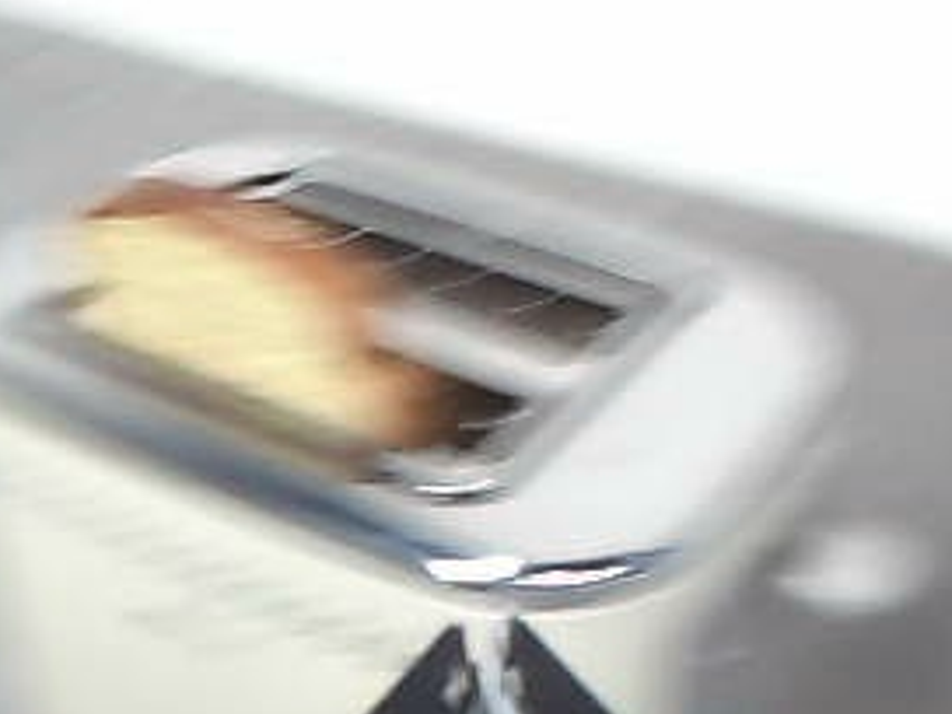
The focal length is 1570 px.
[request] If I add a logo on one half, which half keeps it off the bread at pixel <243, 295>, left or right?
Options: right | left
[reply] right
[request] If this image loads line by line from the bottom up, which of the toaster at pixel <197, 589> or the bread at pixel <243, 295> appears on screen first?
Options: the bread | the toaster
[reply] the toaster
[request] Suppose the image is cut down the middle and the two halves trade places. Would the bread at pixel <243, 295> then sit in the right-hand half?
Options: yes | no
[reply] yes
